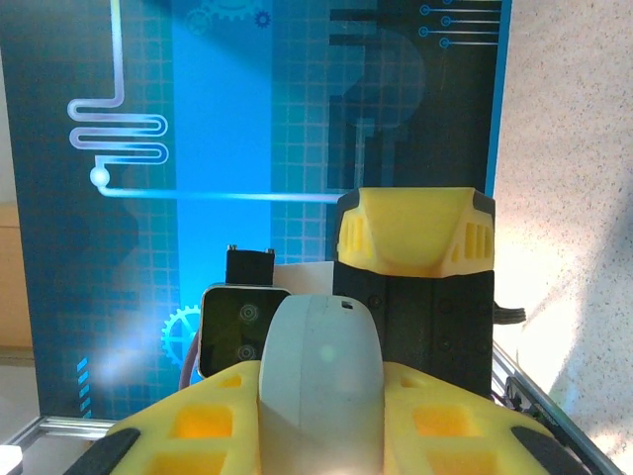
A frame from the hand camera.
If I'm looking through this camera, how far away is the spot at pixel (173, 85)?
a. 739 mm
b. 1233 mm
a. 739 mm

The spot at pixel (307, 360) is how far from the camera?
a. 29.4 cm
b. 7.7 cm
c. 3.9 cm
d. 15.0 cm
b. 7.7 cm

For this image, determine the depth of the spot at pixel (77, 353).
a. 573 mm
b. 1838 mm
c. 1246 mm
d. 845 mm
d. 845 mm

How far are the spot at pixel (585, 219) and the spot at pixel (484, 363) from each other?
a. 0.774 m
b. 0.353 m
b. 0.353 m

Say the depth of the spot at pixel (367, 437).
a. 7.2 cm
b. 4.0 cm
a. 7.2 cm

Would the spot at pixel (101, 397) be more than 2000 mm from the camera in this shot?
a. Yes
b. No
b. No

